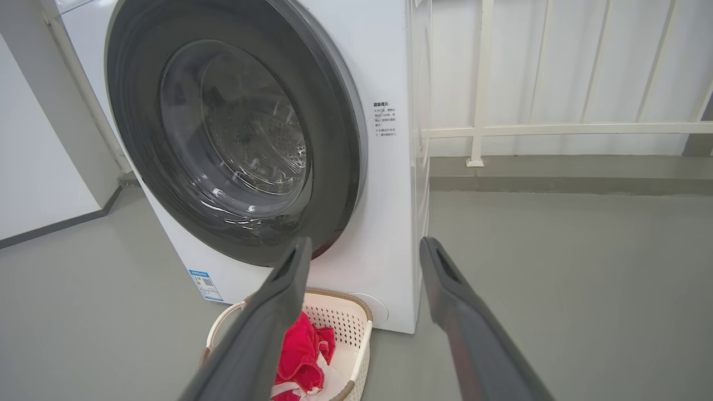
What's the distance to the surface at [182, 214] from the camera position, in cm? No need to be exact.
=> 54 cm
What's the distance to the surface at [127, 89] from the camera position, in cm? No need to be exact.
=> 43 cm
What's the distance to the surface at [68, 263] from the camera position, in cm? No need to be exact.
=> 104 cm
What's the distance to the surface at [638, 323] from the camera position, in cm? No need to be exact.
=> 53 cm
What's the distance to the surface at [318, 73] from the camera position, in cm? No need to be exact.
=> 33 cm
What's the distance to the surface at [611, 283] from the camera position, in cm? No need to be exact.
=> 62 cm
